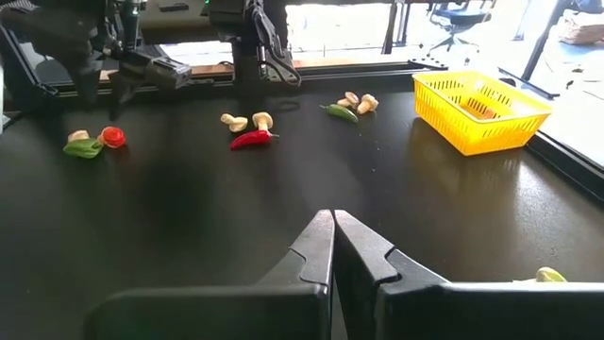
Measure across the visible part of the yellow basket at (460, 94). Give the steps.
True size ≈ 16.4 cm
Opposite edges: (415, 84), (527, 140)
Size in pixels = √((527 - 415)² + (140 - 84)²) = 125 px
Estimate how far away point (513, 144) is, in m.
0.385
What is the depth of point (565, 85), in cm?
283.7
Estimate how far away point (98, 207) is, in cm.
31.9
